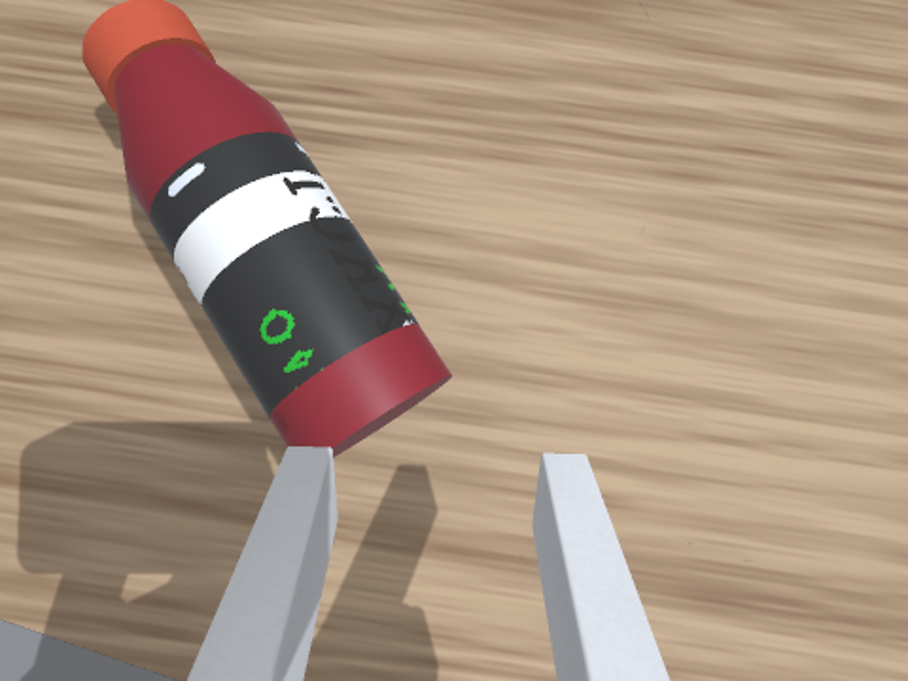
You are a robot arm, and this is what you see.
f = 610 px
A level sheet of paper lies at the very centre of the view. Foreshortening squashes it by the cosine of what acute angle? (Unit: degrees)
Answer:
Around 9°
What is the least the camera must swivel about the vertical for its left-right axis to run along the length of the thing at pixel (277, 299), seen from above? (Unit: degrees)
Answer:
Around 57°
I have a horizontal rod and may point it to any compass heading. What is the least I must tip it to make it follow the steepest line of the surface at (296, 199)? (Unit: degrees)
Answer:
Around 35°
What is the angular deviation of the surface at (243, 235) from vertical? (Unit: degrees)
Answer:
Around 84°
